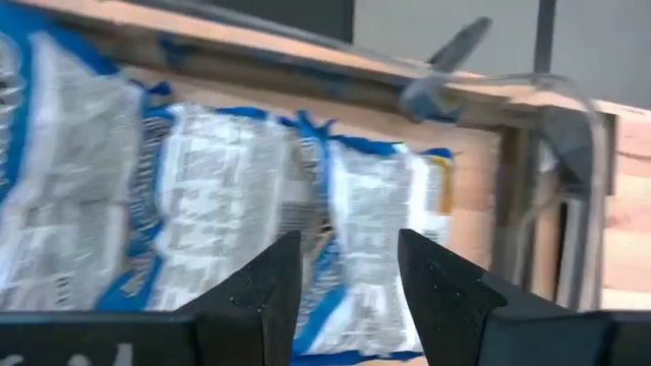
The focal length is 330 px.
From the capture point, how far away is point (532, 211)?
24.1cm

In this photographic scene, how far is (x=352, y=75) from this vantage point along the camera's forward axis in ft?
0.72

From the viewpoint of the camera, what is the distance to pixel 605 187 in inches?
9.76

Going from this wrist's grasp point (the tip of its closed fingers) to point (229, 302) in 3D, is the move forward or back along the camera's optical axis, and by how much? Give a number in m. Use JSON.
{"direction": "back", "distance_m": 0.049}

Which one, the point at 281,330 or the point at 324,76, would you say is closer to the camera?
the point at 281,330

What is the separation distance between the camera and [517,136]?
9.58 inches

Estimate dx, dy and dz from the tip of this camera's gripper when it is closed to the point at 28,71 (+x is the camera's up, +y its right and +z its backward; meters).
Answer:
(0.062, -0.123, -0.016)

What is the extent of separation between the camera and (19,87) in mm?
124

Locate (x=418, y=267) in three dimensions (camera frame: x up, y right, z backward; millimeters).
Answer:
(-22, 26, -88)

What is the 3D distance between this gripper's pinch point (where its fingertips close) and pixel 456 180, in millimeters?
165

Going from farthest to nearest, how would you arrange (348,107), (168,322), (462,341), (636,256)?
(636,256) > (348,107) > (462,341) > (168,322)

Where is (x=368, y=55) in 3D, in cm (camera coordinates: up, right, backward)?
(8.9, 3.2, -22.4)

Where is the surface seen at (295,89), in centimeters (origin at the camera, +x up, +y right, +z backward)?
(6.6, -1.9, -22.7)

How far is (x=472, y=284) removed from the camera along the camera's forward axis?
0.07 meters

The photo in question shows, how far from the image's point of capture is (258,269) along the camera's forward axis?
75mm

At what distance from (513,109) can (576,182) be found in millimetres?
74

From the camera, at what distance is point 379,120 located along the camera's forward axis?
0.24 meters

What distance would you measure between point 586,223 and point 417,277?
246 millimetres

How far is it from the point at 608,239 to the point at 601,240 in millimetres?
32

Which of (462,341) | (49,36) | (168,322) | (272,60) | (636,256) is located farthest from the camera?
(636,256)

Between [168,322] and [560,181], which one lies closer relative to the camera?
[168,322]

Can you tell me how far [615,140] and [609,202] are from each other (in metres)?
0.06

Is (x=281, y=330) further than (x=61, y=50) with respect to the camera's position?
No

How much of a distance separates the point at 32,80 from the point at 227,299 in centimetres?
12.9

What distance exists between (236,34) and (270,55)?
2.5 centimetres

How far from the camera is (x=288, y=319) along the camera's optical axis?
3.16 inches

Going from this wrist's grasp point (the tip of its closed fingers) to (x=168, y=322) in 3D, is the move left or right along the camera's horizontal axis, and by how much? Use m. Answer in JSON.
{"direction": "left", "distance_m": 0.027}
